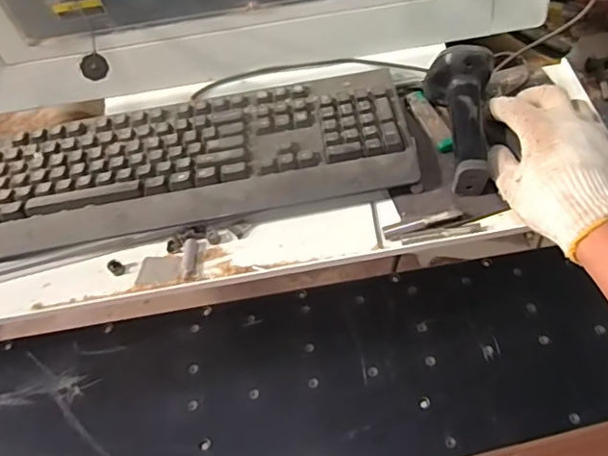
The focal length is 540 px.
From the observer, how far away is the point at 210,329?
71.4cm

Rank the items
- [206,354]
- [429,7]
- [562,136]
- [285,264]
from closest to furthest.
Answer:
1. [562,136]
2. [285,264]
3. [429,7]
4. [206,354]

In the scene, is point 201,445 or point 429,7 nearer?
point 429,7

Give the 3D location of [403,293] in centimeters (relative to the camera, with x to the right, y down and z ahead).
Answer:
(13.1, 8.6, 69.6)

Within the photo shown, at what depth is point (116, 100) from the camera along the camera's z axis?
24.67 inches

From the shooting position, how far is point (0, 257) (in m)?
0.53

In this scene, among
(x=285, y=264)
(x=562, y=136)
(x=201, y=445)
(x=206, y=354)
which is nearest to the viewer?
(x=562, y=136)

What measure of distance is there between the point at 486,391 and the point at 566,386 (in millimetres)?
92

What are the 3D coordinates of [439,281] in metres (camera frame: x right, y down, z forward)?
(0.178, 0.070, 0.696)

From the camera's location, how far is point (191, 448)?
627 mm

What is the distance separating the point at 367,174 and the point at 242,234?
130 millimetres

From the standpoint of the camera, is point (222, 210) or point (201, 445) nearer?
point (222, 210)

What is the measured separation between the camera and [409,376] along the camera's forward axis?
24.81 inches

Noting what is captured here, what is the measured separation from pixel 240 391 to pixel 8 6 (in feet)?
1.51

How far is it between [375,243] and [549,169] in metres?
0.16

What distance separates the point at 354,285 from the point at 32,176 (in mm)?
382

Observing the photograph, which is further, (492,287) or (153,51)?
(492,287)

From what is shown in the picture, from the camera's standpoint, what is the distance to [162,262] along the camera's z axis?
52.0 centimetres

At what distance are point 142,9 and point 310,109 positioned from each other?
186 mm

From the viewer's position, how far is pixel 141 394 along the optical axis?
677 millimetres

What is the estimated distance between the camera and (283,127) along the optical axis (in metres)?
0.56

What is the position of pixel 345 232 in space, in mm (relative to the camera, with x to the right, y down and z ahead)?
(40, 4, 505)

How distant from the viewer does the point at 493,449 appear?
22.05 inches
